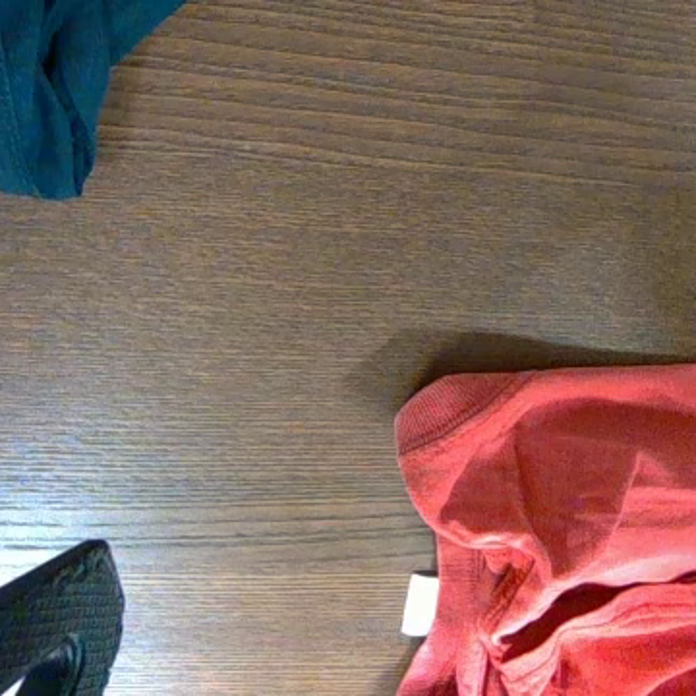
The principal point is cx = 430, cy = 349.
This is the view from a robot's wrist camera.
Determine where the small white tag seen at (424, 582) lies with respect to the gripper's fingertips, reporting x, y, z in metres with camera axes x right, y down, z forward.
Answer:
(-0.001, 0.073, 0.192)
